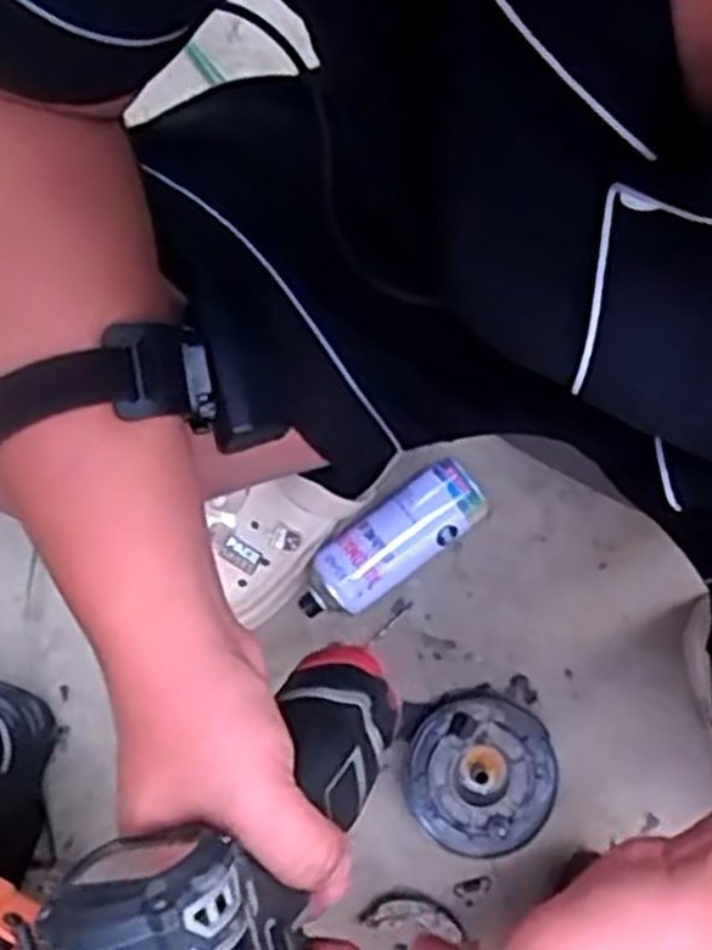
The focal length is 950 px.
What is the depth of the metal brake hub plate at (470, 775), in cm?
81.4
